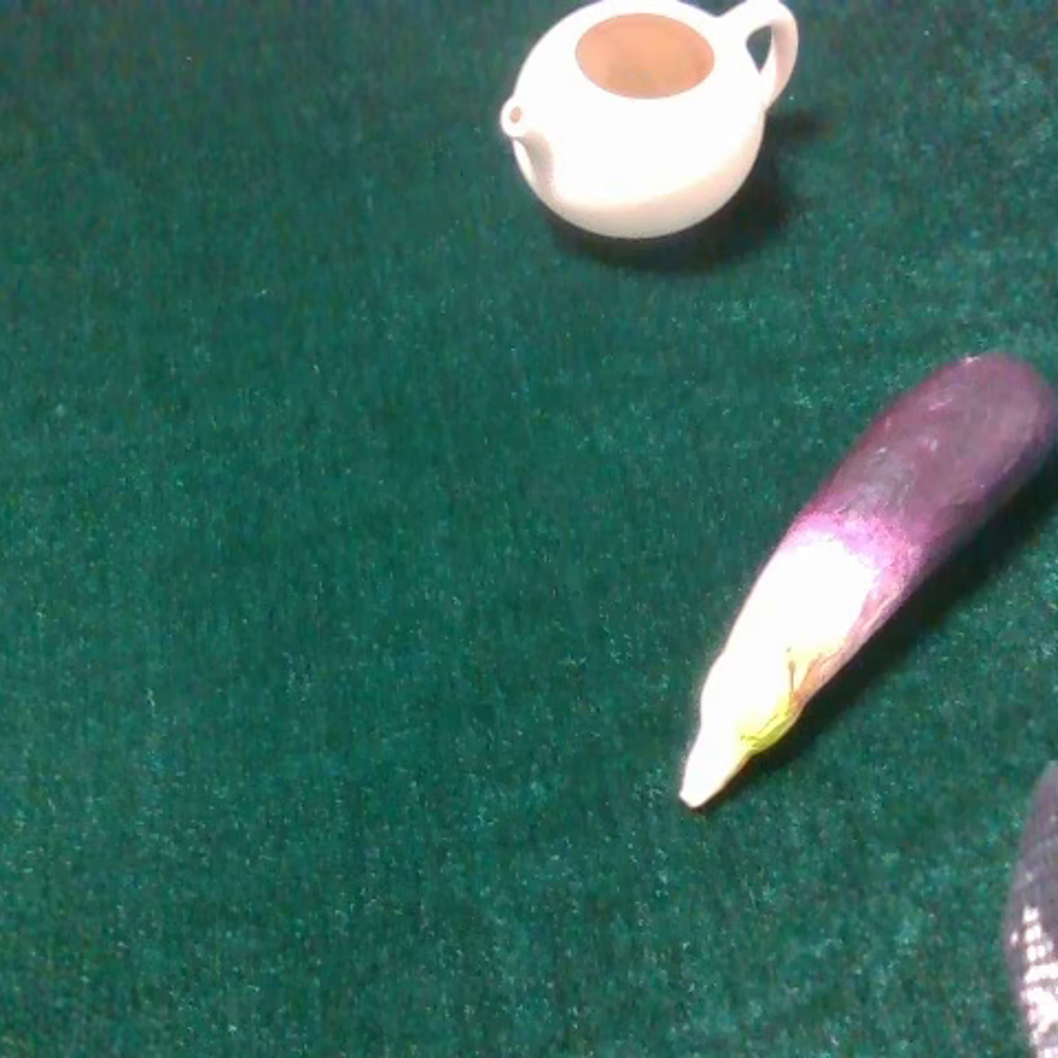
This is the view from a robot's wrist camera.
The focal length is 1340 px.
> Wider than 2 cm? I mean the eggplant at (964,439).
yes
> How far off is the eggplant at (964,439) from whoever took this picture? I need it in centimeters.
approx. 39.4 cm
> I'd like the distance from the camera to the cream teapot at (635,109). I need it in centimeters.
approx. 45.2 cm
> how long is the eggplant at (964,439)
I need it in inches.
approx. 5.8 in
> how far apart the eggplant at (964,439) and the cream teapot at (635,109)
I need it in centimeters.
approx. 15.5 cm
